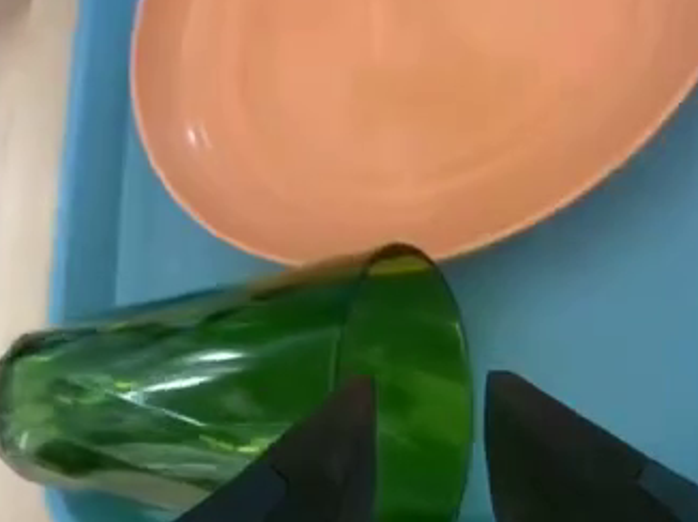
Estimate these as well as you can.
how about the plate @ [418, 54], up or down from the gripper's centerline in the gripper cam?
Options: up | down
up
How far is the green cup laterally from where the fingertips are?
Options: left by 8 cm | right by 8 cm
left by 8 cm
What forward distance along the gripper's pointing direction separates the fingertips from the plate @ [418, 54]?
Options: 11 cm | 22 cm | 5 cm | 3 cm
22 cm
